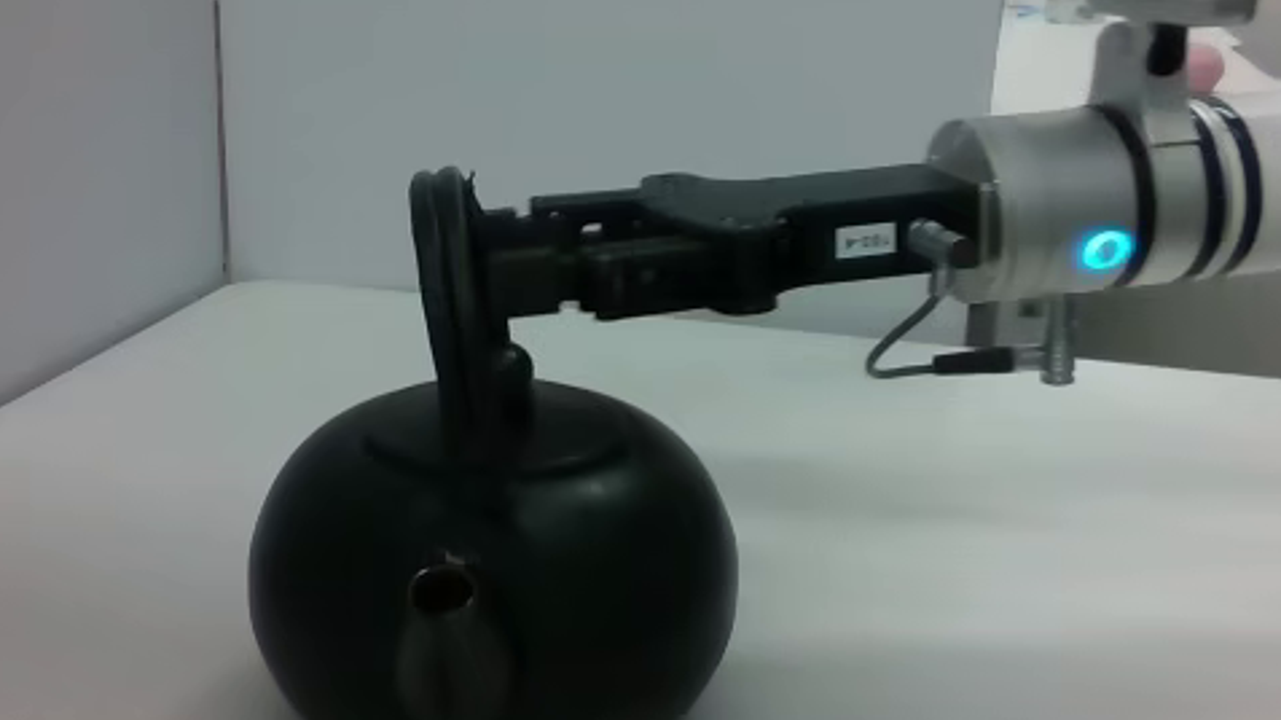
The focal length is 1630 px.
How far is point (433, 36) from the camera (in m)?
0.846
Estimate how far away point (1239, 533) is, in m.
0.592
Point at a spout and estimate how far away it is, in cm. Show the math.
Location: (452, 662)
Endpoints: (401, 651), (508, 651)
Span in pixels = 508 − 401 = 107 px
Physical span ≈ 2.5 cm
Depth = focal length × physical span ÷ span in pixels = 1630 × 2.5 ÷ 107 = 38.1 cm
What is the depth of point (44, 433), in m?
0.680
